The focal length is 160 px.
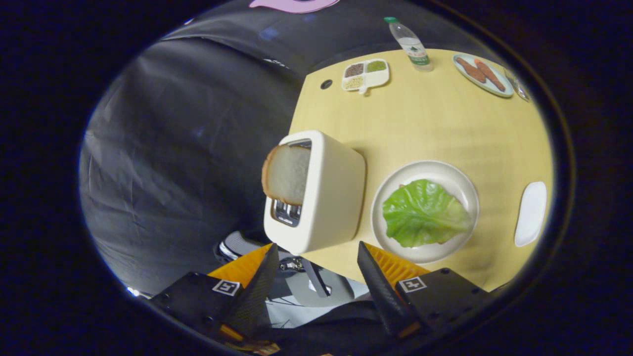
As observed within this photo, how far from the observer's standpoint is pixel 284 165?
233 mm

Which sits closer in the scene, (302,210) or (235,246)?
(302,210)

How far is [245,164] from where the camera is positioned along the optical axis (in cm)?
67.0

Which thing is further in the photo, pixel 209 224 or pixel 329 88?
pixel 209 224

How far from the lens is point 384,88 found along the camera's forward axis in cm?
35.1

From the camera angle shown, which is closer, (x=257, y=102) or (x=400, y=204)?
(x=400, y=204)

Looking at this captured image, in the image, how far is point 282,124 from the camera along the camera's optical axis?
71.6cm

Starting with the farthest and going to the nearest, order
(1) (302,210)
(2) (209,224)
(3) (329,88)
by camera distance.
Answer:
(2) (209,224) > (3) (329,88) > (1) (302,210)

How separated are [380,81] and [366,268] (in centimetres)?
48.4

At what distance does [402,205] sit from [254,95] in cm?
73.4

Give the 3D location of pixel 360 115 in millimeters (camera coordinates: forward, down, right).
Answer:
(394, -215, 107)

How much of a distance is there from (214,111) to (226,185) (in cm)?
37.2

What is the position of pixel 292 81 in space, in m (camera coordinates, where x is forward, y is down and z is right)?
(0.652, -0.593, -0.144)

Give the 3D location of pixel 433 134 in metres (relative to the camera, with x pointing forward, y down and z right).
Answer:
(0.267, -0.120, 0.236)

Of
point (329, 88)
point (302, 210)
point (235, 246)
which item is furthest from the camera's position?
point (235, 246)

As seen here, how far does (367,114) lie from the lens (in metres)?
0.380

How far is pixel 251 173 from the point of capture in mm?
704

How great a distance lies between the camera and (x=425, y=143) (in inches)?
11.00

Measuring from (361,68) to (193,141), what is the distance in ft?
2.266

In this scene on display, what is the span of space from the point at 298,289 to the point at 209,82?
130.3 centimetres

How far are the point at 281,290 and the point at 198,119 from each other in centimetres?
137.8

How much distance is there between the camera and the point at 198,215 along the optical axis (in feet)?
1.873

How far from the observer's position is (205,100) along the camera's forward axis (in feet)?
1.447
